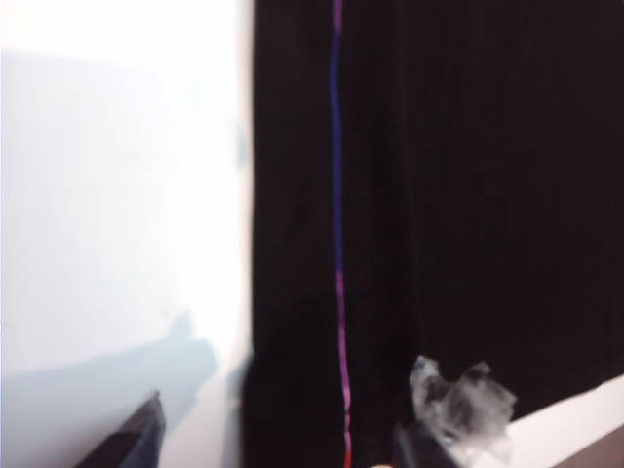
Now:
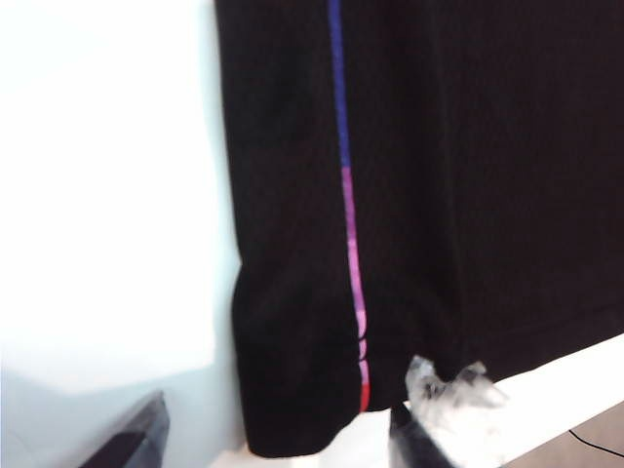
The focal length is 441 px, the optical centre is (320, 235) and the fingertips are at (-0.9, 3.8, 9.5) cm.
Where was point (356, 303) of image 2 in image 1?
[343, 382]
